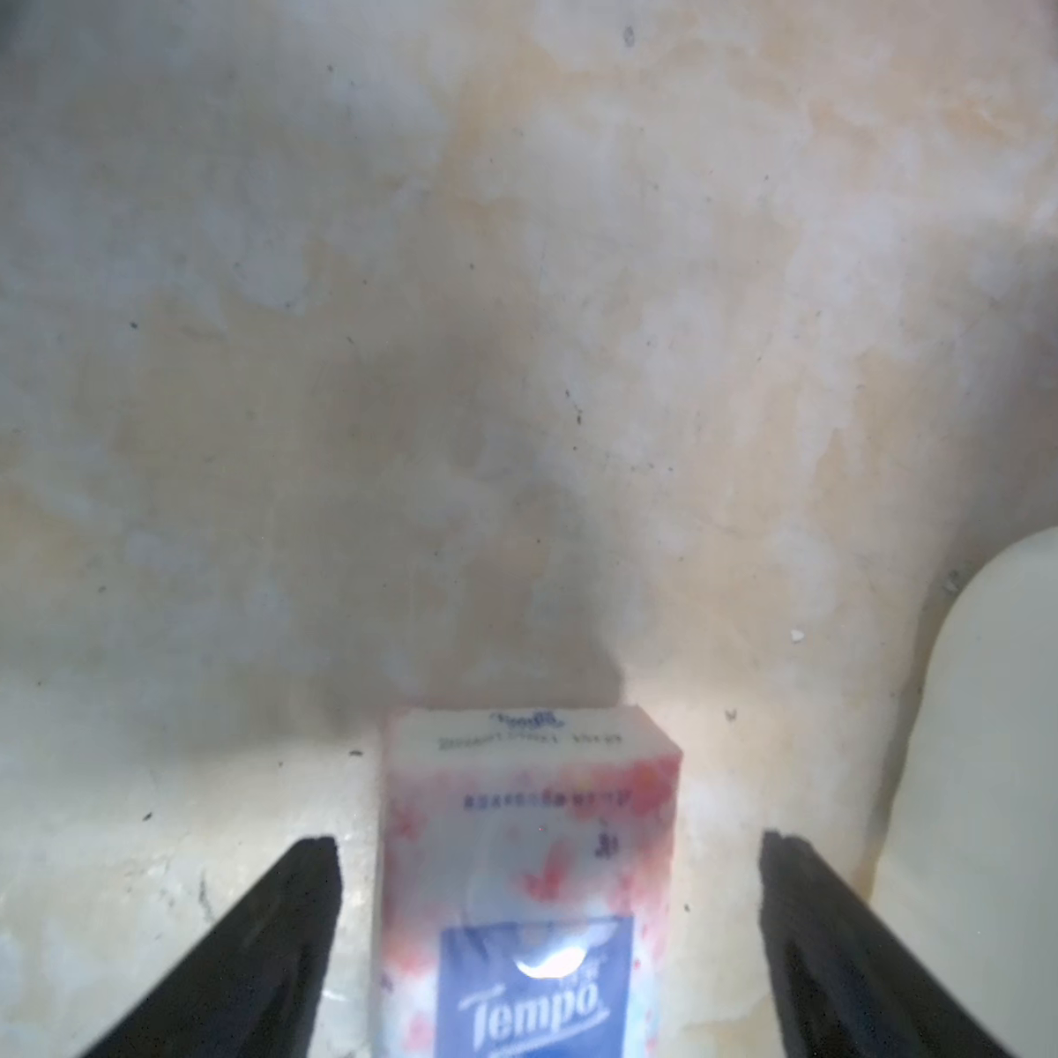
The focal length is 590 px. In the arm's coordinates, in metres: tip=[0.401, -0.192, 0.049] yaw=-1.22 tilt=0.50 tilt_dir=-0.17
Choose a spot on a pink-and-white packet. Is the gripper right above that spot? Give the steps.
Pink-and-white packet: pixel (531, 802)
Going straight down, the gripper lands at: (563, 867)
Gap right in the picture ~ -0.005 m
Gap up in the picture ~ 0.010 m
Picture right, in the arm's axes = (cos(yaw), sin(yaw)) = (cos(-1.22), sin(-1.22)) = (0.344, -0.939)
Picture up, in the arm's axes = (-sin(yaw), cos(yaw)) = (0.939, 0.344)
Move = gap right * picture right + gap up * picture up = -0.005 * (0.344, -0.939) + 0.010 * (0.939, 0.344) = (0.008, 0.008) m
Goal = tip + move = (0.401, -0.192) + (0.008, 0.008) = (0.409, -0.184) m
Length of the move = sqrt(0.008**2 + 0.008**2) = 0.011 m
Lined up (within 0.02 m)? 0.011 < 0.02, so yes
